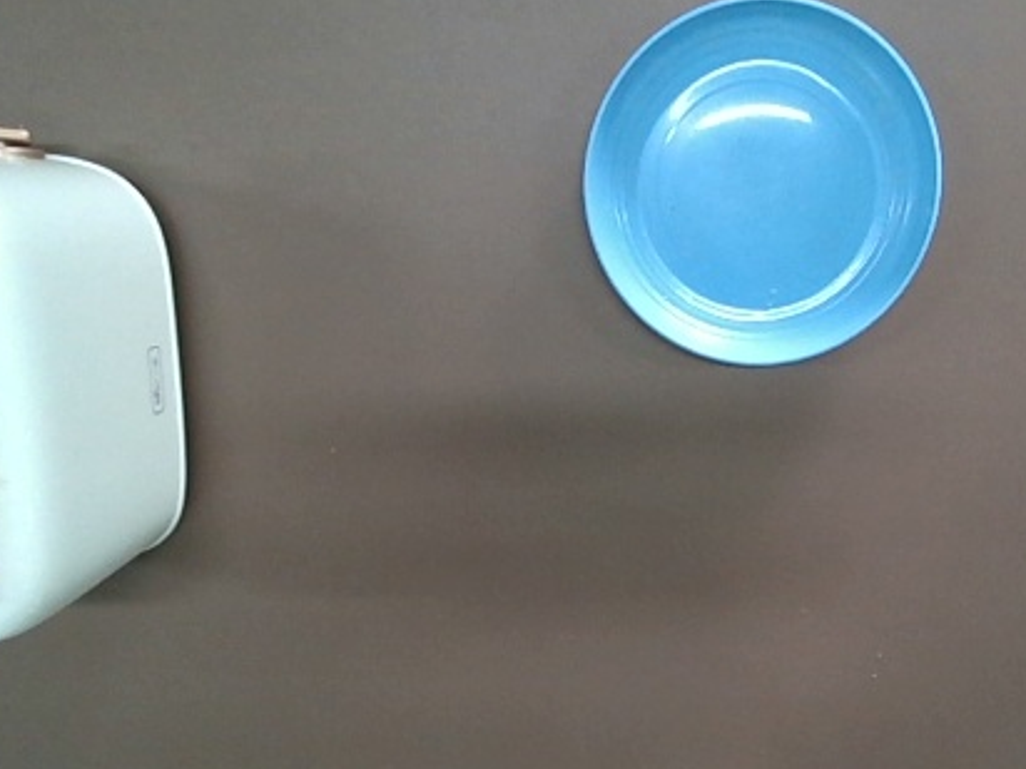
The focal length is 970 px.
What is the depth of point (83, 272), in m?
0.46
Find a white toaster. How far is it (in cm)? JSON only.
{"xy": [11, 250], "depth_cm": 41.7}
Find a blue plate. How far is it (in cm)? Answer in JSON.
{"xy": [765, 167], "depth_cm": 55.0}
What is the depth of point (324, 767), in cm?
65.5
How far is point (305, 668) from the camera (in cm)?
63.5
